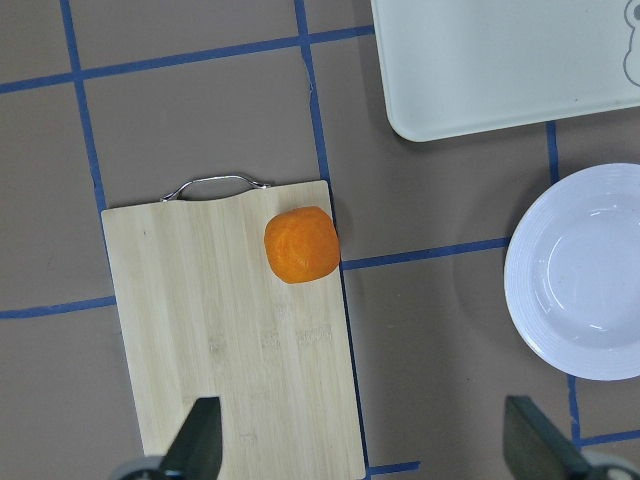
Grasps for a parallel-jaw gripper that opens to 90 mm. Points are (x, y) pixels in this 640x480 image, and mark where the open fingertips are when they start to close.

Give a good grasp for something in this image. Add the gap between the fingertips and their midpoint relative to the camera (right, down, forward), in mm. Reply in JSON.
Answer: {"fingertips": [[257, 257], [347, 231]], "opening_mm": 90, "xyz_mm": [-19, 3, 443]}

